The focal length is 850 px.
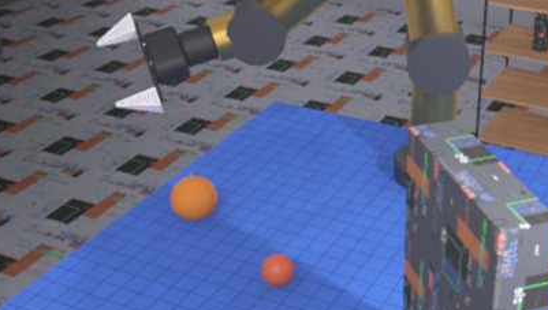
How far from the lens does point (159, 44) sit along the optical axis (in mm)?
1212

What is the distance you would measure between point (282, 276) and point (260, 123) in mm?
468

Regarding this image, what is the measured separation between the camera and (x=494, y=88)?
2.80 meters

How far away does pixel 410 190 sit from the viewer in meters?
0.80

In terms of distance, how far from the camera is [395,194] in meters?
1.21

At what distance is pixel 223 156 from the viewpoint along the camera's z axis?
1.34 m

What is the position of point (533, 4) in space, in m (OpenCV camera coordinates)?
(0.801, -0.465, 2.565)

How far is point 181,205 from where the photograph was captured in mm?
1148

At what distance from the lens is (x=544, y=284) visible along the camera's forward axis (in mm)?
657

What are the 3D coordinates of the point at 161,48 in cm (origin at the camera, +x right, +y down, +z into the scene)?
(-15.6, -14.9, 120.9)

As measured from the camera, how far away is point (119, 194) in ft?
9.66

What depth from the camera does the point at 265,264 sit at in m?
1.02

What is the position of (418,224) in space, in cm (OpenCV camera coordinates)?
(13.6, 6.6, 79.4)
